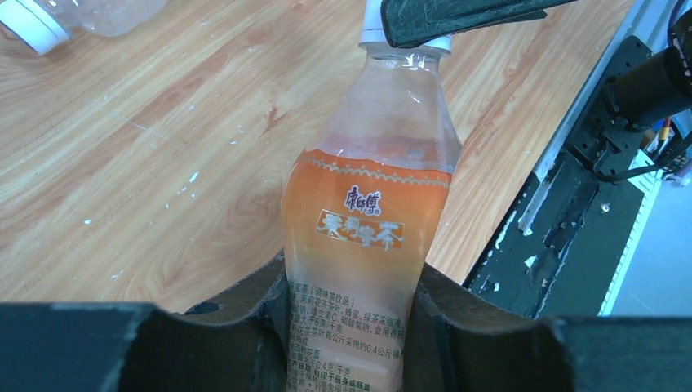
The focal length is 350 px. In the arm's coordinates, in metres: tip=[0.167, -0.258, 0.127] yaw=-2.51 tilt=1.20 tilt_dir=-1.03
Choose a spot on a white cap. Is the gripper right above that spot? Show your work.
White cap: at (27, 20)
Going straight down, the gripper lands at: (349, 240)
Gap right in the image ≈ -0.182 m
Gap up in the image ≈ 0.133 m
Image right, in the arm's axes = (cos(yaw), sin(yaw)) = (cos(-2.51), sin(-2.51)) = (-0.807, -0.590)
Image up, in the arm's axes = (-sin(yaw), cos(yaw)) = (0.590, -0.807)
Move = gap right × image right + gap up × image up = -0.182 × (-0.807, -0.590) + 0.133 × (0.590, -0.807) = (0.225, 0.000) m
New position = tip + move = (0.167, -0.258) + (0.225, 0.000) = (0.392, -0.258) m
Length of the move = √(0.225² + 0.000²) = 0.225 m
Lined up (within 0.02 m)? 0.225 ≥ 0.02, so no
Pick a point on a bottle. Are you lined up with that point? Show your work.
Bottle: at (364, 200)
Going straight down, the gripper lands at: (349, 240)
Gap right in the image ≈ -0.009 m (as if seen from straight overhead; perspective puts the point's pixel right of the landing spot)
Gap up in the image ≈ 0.001 m
Image right, in the arm's axes = (cos(yaw), sin(yaw)) = (cos(-2.51), sin(-2.51)) = (-0.807, -0.590)
Image up, in the arm's axes = (-sin(yaw), cos(yaw)) = (0.590, -0.807)
Move = gap right × image right + gap up × image up = -0.009 × (-0.807, -0.590) + 0.001 × (0.590, -0.807) = (0.008, 0.005) m
New position = tip + move = (0.167, -0.258) + (0.008, 0.005) = (0.175, -0.253) m
Length of the move = √(0.008² + 0.005²) = 0.009 m
Lined up (within 0.02 m)? 0.009 < 0.02, so yes
